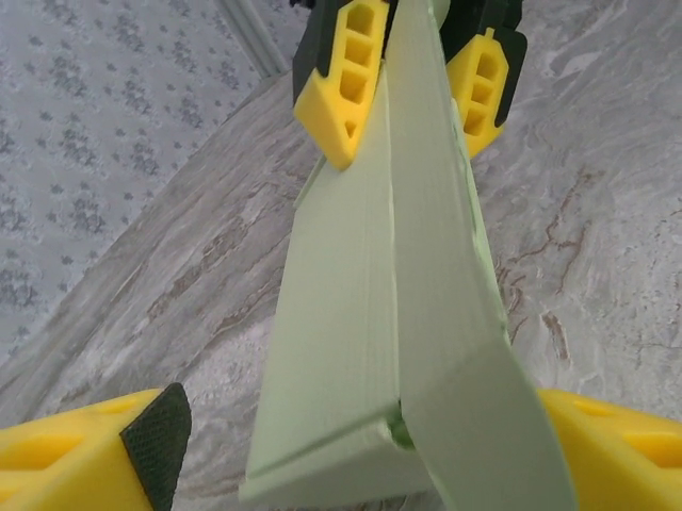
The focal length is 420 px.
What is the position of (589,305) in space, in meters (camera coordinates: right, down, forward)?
(0.107, 0.021, 0.182)

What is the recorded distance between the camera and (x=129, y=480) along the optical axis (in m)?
0.072

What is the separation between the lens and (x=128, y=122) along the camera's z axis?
0.575m

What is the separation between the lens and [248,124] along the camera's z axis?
592 millimetres

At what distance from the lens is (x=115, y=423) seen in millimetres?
72

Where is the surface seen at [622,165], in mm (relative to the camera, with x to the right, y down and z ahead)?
(151, -50, 226)

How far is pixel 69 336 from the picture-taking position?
398mm

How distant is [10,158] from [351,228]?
0.505m

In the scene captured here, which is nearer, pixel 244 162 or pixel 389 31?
pixel 389 31

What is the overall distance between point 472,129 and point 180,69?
60.1cm

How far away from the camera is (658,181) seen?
0.684 ft

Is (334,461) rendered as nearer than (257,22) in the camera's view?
Yes

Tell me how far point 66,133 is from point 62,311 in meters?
0.225

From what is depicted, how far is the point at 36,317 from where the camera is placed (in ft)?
1.577

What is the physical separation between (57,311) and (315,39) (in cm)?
44.7

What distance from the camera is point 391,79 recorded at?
15.0 centimetres

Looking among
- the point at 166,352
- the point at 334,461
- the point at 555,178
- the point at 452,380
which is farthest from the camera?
the point at 166,352
